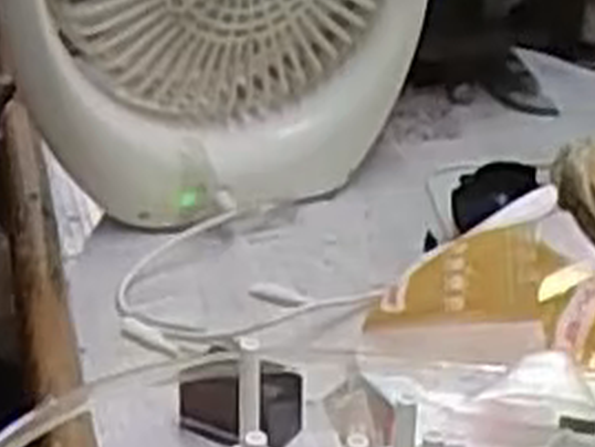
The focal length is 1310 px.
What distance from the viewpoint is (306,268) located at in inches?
23.07

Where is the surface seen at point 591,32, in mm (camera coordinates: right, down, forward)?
(186, -121, 842)

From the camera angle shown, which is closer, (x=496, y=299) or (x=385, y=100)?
(x=496, y=299)

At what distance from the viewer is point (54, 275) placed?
0.565 meters

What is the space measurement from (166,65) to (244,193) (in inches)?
2.88

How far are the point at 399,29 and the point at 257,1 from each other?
0.076 m

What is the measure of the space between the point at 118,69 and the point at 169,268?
97mm

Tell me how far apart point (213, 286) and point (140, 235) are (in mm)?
65

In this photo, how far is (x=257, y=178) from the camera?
0.608 meters

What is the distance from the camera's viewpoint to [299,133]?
627 mm

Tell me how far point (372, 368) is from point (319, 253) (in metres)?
0.133

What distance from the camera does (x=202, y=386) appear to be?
458mm

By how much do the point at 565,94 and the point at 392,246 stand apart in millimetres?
107

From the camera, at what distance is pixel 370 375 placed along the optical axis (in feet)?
1.542

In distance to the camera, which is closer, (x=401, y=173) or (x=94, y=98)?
(x=94, y=98)

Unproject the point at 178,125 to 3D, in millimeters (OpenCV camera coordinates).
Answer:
(-55, -45, 598)

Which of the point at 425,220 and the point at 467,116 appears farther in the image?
the point at 467,116

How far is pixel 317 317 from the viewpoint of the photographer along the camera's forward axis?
0.533 m

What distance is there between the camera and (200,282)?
1.823 ft

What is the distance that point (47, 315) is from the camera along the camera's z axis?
524 mm

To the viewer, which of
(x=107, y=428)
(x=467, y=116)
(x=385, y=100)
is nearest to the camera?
(x=107, y=428)

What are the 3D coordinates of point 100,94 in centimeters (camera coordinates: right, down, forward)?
(-8.9, -5.8, 58.7)

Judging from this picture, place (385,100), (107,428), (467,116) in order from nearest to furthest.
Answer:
(107,428) < (385,100) < (467,116)
